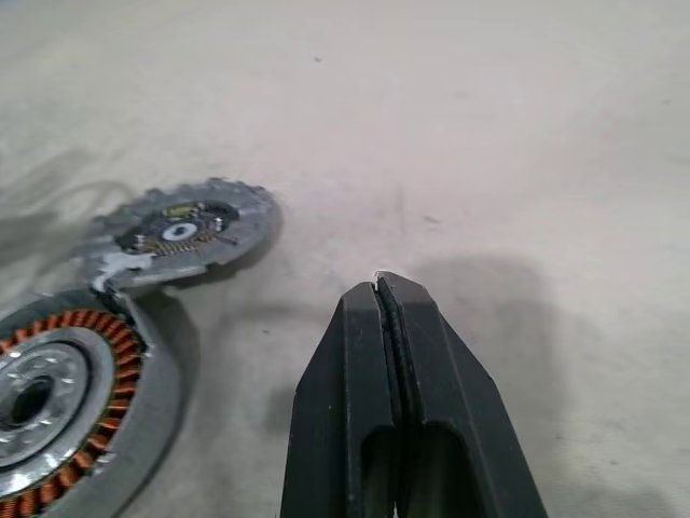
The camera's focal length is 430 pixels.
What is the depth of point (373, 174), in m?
0.214
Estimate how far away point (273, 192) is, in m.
0.222
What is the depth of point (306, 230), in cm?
20.0
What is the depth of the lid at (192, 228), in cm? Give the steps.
True span ≈ 8.7 cm
Edges: (77, 253), (272, 211)
Apparent span = √((272 − 77)² + (253 − 211)²) = 199 px
Depth = focal length × true span / apparent span = 430 × 8.7 / 199 = 18.8 cm
